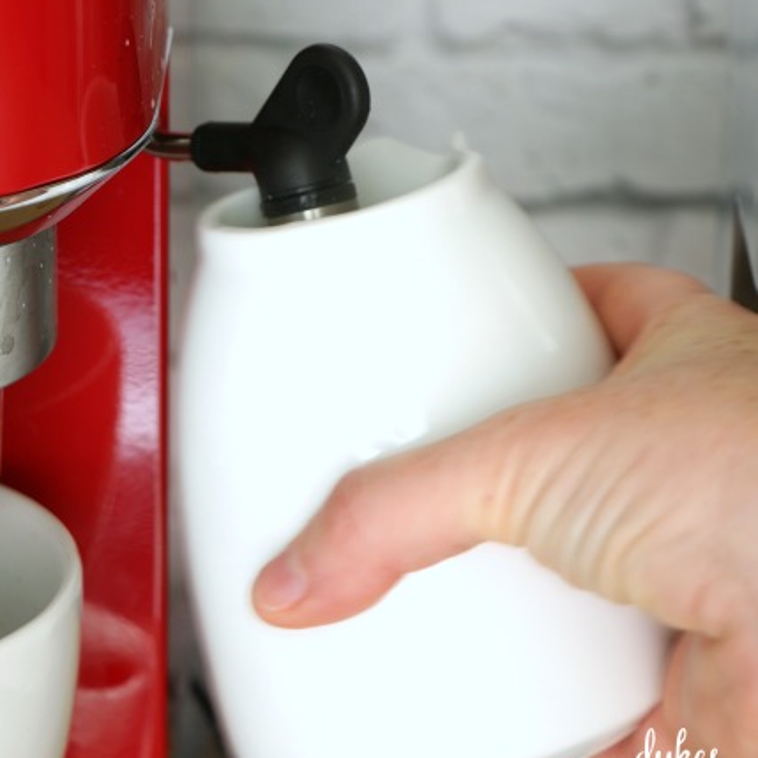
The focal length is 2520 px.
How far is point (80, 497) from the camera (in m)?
0.572
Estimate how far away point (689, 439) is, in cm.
49.8
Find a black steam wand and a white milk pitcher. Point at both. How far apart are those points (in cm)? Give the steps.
Black steam wand: pixel (290, 138), depth ≈ 50.7 cm
White milk pitcher: pixel (341, 405), depth ≈ 49.0 cm
Gap in the image plane ≈ 5.4 cm
Depth gap = 50.7 - 49.0 = 1.7 cm
Straight-line distance = √(gap in the image plane² + depth gap²) = √(5.4² + 1.7²) = 5.7 cm
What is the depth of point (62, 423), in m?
0.568
